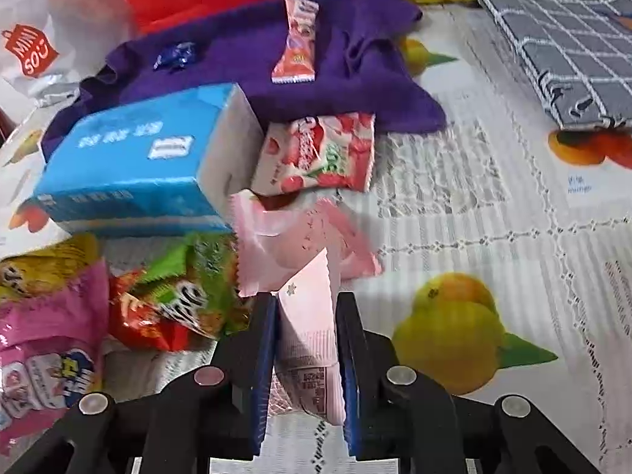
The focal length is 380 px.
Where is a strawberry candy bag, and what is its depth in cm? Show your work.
Location: (315, 153)
Edge pixels: (259, 157), (373, 151)
Size in pixels = √((373 − 259)² + (157 − 151)²) = 114 px
Actual size ≈ 7.4 cm
Depth = focal length × actual size ÷ size in pixels = 380 × 7.4 ÷ 114 = 24.7 cm
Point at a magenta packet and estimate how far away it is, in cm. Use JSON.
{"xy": [47, 342], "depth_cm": 14.3}
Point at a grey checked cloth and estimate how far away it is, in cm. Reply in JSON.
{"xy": [596, 36], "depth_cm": 24.2}
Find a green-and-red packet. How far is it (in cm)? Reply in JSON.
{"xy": [174, 293], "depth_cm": 14.8}
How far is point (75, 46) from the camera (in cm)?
41.1
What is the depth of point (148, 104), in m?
0.239
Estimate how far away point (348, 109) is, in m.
0.246
